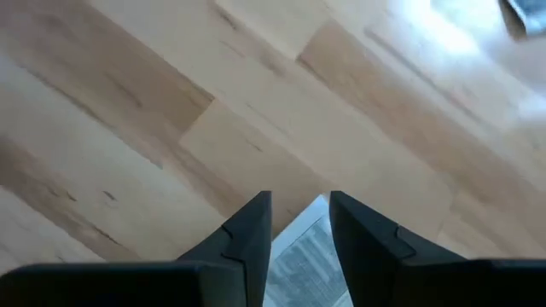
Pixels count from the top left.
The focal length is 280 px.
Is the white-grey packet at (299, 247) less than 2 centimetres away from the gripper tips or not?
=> No.
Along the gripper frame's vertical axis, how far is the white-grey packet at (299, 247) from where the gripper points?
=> 3.4 centimetres down.
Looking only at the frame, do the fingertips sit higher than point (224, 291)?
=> Yes.
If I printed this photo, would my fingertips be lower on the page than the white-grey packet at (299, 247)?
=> No.
